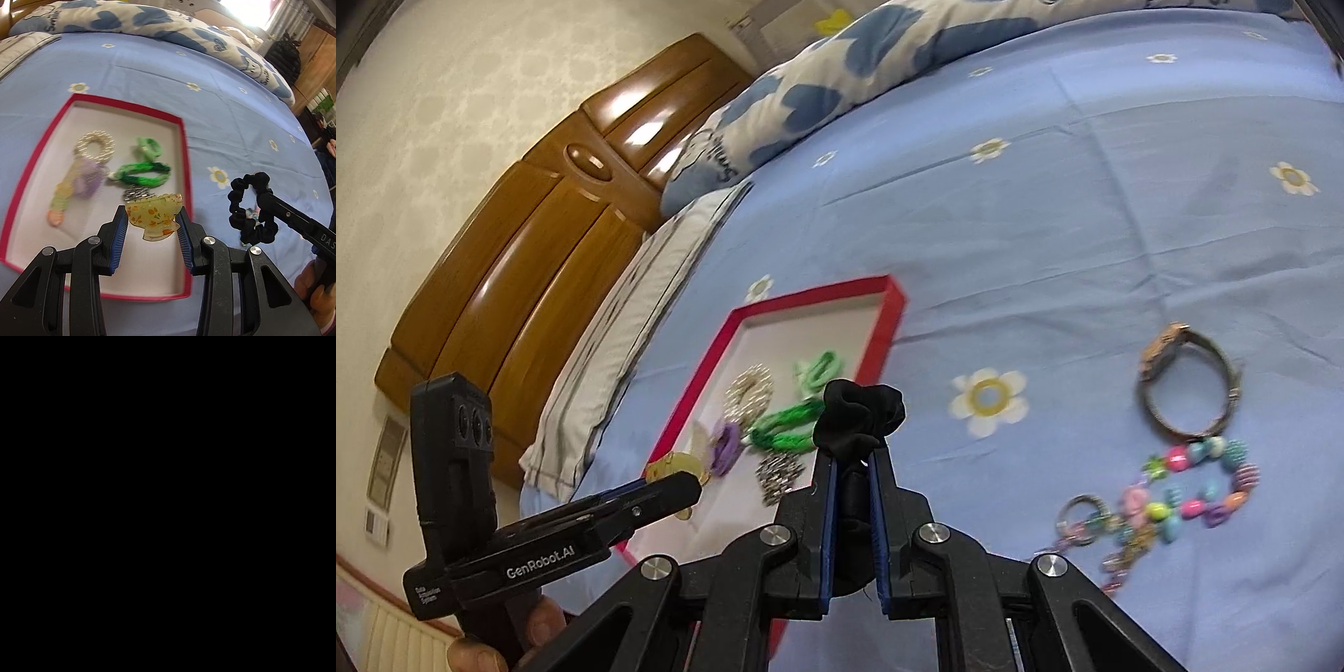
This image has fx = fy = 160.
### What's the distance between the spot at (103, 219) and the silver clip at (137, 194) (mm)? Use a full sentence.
In the real scene, the spot at (103, 219) and the silver clip at (137, 194) are separated by 54 millimeters, point to point.

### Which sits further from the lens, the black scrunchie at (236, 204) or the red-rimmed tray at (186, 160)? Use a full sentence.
In this photo, of the red-rimmed tray at (186, 160) and the black scrunchie at (236, 204), the more distant one is the red-rimmed tray.

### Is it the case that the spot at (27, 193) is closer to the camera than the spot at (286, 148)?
Yes.

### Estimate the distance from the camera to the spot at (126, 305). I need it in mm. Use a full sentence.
The spot at (126, 305) has a depth from the camera of 123 millimeters.

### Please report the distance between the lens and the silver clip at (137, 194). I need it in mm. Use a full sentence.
Looking through the camera, the silver clip at (137, 194) is about 200 millimeters away.

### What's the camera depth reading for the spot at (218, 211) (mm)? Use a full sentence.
In this image, the depth of the spot at (218, 211) is roughly 240 millimeters.

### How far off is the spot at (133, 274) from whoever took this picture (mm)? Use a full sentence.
The distance from the camera to the spot at (133, 274) is 149 millimeters.

